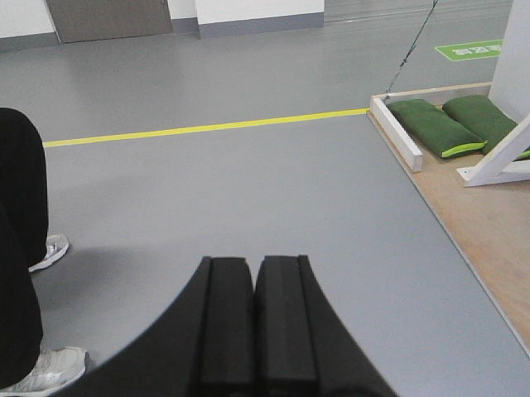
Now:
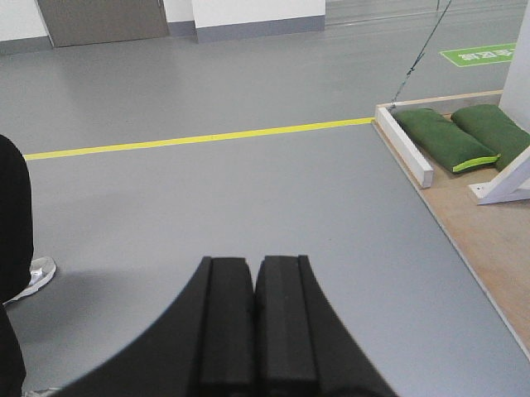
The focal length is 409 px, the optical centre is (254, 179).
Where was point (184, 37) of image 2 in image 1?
[187, 33]
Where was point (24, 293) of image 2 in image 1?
[39, 266]
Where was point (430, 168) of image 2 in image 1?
[420, 153]
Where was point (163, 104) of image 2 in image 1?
[167, 96]
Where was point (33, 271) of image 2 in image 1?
[48, 246]
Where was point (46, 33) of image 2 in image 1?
[53, 29]
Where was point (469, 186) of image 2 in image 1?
[457, 170]
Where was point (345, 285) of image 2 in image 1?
[338, 259]
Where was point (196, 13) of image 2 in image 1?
[199, 10]
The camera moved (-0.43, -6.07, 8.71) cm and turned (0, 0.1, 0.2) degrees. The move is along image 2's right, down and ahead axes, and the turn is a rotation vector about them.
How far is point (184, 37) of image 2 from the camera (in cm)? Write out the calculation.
Same point in image 1: (187, 33)
Lens distortion: small
Without the rotation = (187, 33) rotated by (0, -0.1, -0.2) degrees = (186, 33)
Shift in y = 33 - 37 = -4 px, too small to triangulate
Depth by eye ≈ 321.2 cm
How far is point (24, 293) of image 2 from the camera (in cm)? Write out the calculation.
Same point in image 1: (39, 266)
Lens distortion: small
Without the rotation = (39, 266) rotated by (0, -0.1, -0.2) degrees = (38, 267)
Shift in y = 267 - 293 = -26 px
Pixels from centre = 267 - 179 = 88 px
Depth = (focal length * move down - pixels from centre * move ahead) / shift = (409 * (-6.07) - 88 * 8.71) / (-26) = (-2482.63 - 766.48) / (-26) = -3249.11 / (-26) = 125.0 cm
